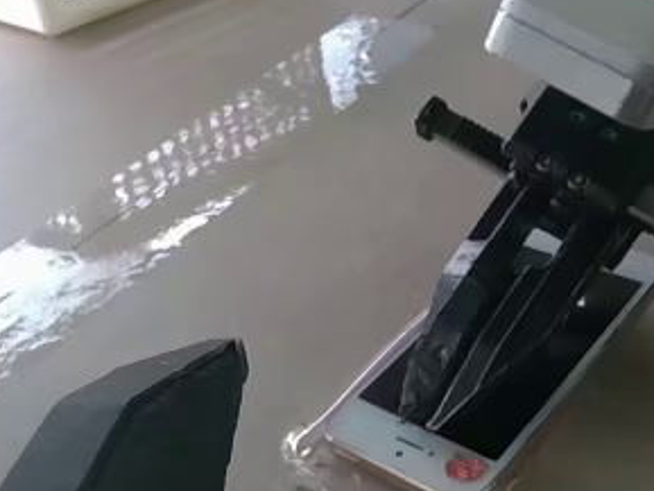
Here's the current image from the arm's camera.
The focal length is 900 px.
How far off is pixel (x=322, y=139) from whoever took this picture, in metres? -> 0.404
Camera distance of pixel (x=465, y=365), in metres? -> 0.253
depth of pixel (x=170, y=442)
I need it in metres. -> 0.083
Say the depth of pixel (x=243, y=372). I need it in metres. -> 0.105
